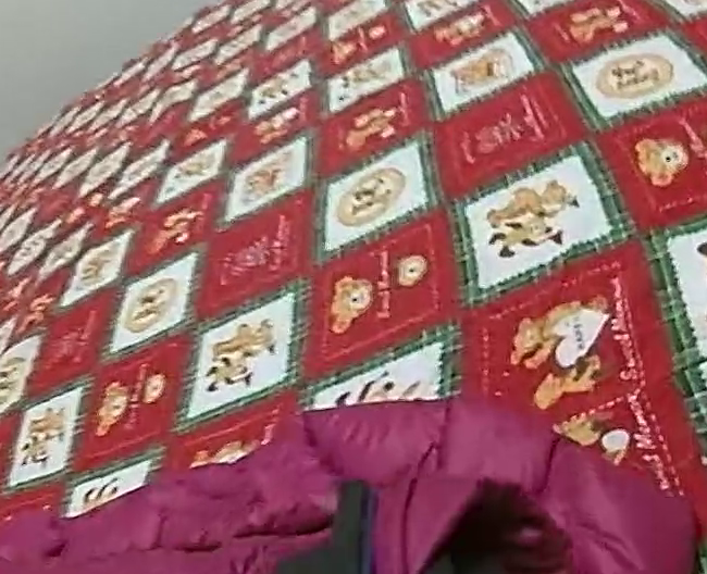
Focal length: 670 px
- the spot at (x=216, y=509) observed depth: 26.5 centimeters
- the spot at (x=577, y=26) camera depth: 45.3 centimeters
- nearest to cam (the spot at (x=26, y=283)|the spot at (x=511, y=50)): The spot at (x=511, y=50)
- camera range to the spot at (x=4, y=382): 55.1 centimeters
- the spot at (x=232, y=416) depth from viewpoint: 36.1 centimeters
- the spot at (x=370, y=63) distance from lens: 59.5 centimeters
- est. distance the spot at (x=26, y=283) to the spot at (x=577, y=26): 62.4 centimeters
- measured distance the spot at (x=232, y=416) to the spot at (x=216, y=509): 9.9 centimeters
